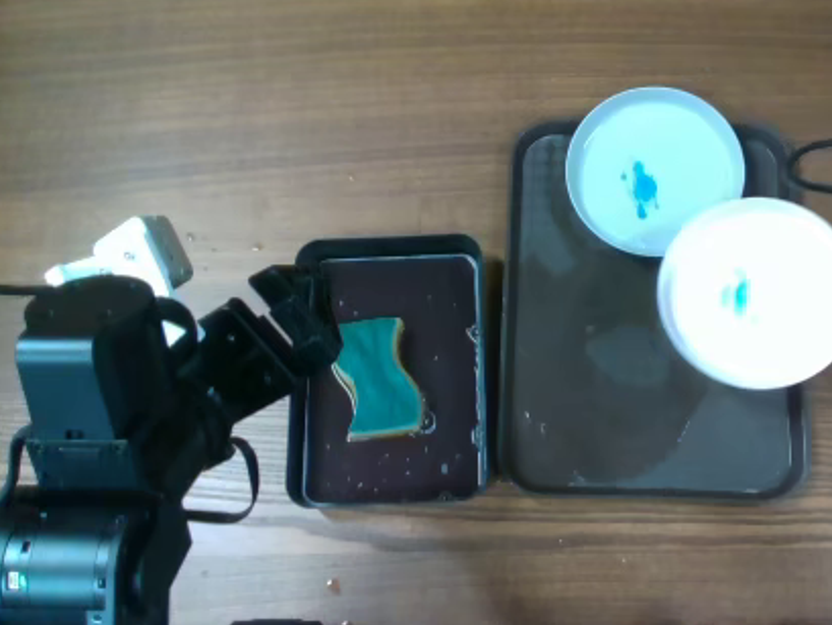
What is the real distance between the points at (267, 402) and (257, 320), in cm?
5.2
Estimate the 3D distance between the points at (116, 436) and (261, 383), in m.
0.130
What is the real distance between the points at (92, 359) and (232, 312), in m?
0.128
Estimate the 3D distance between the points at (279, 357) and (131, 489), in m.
0.127
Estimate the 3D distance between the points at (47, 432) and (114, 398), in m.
0.034
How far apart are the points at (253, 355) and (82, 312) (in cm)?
12.5
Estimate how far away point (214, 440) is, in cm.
50.9
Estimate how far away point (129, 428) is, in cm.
43.9
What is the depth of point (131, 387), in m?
0.437
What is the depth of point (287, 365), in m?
0.547
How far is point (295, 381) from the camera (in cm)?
54.8
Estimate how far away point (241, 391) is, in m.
0.540
